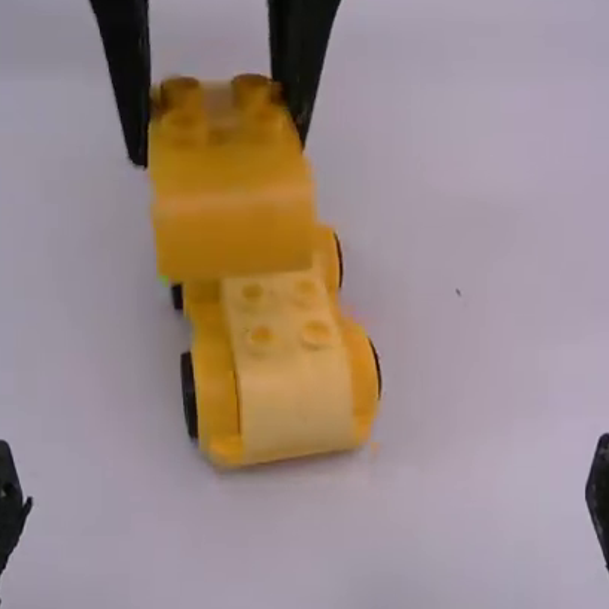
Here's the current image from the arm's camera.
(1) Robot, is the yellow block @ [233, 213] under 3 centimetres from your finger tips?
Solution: No.
